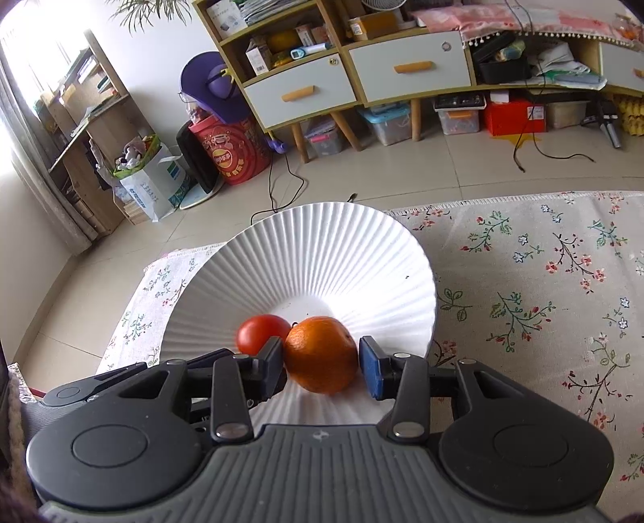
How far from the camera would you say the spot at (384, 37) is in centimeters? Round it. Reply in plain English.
By my estimate, the spot at (384, 37) is 64 cm from the camera.
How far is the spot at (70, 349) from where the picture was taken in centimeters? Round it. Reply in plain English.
In this image, the depth of the spot at (70, 349) is roughly 98 cm.
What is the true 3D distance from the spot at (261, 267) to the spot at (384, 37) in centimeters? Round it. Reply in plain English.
Between the spot at (261, 267) and the spot at (384, 37), the distance is 81 cm.
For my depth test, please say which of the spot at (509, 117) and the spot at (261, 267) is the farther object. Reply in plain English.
Of the spot at (509, 117) and the spot at (261, 267), the one sitting further away is the spot at (509, 117).
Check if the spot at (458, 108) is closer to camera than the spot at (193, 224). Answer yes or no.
Yes
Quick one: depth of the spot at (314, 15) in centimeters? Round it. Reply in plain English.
The spot at (314, 15) appears at a camera distance of 74 cm.
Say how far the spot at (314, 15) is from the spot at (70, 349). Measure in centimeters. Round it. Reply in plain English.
The spot at (314, 15) and the spot at (70, 349) are 168 cm apart.
